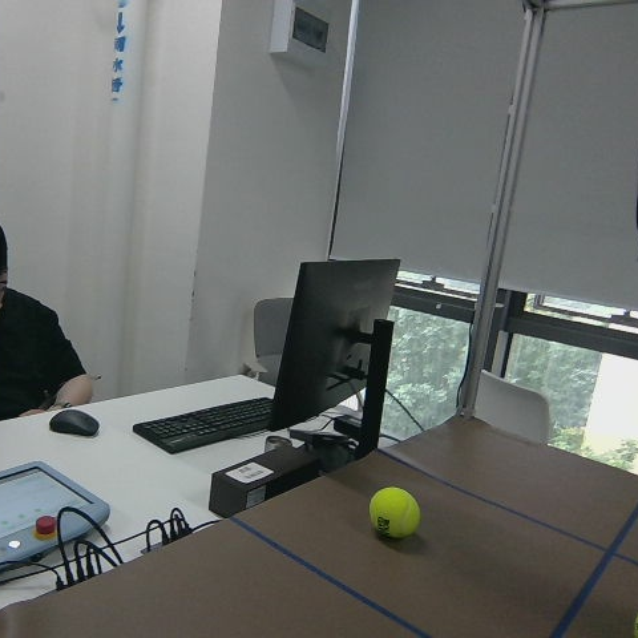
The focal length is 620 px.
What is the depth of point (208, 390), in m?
1.72
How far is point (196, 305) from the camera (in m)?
2.50
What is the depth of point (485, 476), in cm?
111.9
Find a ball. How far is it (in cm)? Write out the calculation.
Position in the image: (395, 512)
Endpoints: (394, 487), (394, 537)
Span in pixels = 537 - 487 = 50 px
Actual span ≈ 6.8 cm
Distance from the camera = focal length * actual span / span in pixels = 620 * 6.8 / 50 = 84.3 cm
